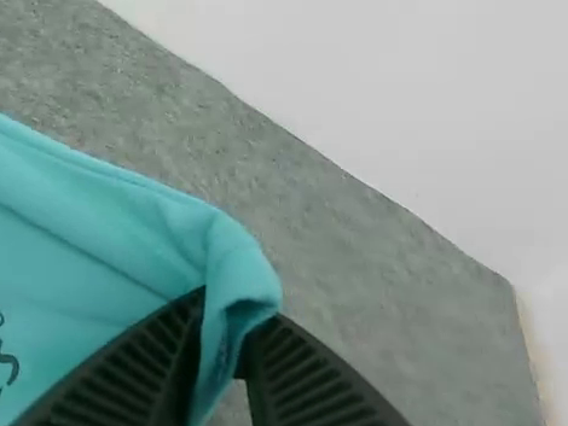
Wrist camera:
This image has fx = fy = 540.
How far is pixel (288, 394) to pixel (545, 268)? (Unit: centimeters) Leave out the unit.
55.4
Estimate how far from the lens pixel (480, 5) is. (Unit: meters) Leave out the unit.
0.398
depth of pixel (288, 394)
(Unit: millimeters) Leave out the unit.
96
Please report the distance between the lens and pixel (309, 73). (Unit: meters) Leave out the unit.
0.458
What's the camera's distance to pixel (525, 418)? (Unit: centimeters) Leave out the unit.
46.3
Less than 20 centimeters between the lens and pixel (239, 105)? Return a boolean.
false
